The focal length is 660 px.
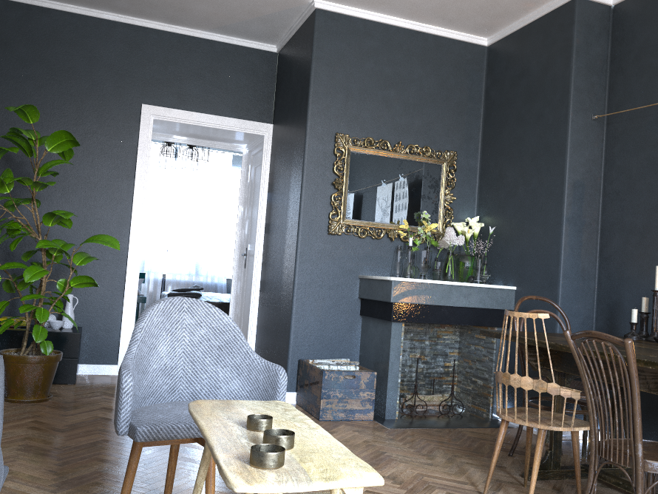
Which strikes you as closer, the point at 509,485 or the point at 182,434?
the point at 182,434

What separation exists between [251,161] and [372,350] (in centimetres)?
282

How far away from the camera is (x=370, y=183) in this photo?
5.03 meters

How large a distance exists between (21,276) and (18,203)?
487 millimetres

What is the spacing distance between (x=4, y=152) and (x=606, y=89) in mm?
4038

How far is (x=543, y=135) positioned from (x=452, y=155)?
0.84 m

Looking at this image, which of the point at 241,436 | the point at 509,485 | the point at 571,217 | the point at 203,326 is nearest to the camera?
the point at 241,436

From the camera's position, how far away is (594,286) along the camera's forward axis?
14.3 ft

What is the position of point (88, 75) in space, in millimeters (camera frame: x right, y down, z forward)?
(-1990, -1423, 5483)

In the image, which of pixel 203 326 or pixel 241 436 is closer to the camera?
pixel 241 436

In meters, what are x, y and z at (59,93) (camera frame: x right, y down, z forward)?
(-2.20, -1.25, 5.41)

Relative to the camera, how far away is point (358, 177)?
4.99 metres

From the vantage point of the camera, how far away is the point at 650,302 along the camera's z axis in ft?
12.9

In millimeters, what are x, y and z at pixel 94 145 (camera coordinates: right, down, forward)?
(-1942, -842, 5485)

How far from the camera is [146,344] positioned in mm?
2485

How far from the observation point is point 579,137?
14.3 feet

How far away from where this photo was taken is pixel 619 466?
2.25 metres

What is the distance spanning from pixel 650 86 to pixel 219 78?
3.51m

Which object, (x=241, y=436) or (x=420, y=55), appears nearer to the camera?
(x=241, y=436)

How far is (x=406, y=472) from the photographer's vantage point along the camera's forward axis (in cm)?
324

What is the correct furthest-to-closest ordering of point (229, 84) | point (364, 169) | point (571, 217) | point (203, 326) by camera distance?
point (229, 84)
point (364, 169)
point (571, 217)
point (203, 326)

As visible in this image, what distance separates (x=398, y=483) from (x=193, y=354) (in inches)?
46.3

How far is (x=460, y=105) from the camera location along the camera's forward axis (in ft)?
17.5
